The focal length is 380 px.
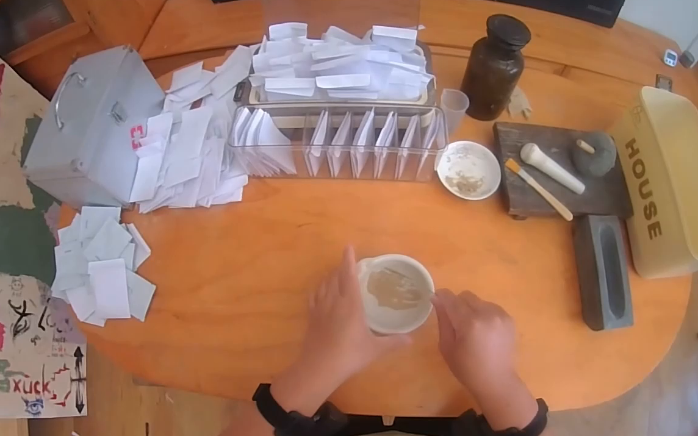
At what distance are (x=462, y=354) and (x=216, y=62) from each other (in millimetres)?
638

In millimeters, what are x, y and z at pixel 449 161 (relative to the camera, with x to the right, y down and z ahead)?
(147, -84, 538)

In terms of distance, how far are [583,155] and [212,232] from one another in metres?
0.55

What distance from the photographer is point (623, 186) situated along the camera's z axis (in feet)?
1.58

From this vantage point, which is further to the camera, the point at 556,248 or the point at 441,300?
the point at 556,248

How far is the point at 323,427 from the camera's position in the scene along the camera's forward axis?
1.214ft

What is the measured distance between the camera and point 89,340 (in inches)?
18.84

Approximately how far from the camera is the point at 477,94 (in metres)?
0.54

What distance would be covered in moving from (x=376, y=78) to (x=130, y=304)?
47.4 cm

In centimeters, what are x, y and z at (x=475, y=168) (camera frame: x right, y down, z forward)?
(18.7, -7.6, 53.7)

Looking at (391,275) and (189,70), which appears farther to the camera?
(189,70)

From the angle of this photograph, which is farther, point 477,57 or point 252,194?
point 252,194

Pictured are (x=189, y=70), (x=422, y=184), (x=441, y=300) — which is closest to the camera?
(x=441, y=300)

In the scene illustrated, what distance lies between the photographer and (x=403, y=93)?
19.74 inches

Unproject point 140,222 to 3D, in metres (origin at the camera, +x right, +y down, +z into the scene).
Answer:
(-0.331, 0.001, 0.533)

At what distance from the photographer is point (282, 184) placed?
0.54 m

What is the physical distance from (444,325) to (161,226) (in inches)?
17.10

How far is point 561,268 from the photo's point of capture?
0.48 m

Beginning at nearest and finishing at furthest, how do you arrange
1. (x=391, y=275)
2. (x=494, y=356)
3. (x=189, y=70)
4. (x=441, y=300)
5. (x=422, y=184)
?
(x=494, y=356), (x=441, y=300), (x=391, y=275), (x=422, y=184), (x=189, y=70)

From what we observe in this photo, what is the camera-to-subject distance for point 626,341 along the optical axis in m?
0.43

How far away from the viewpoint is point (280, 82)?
0.47m

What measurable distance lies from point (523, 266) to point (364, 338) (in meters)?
0.25

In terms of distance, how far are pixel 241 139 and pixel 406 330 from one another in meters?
0.32
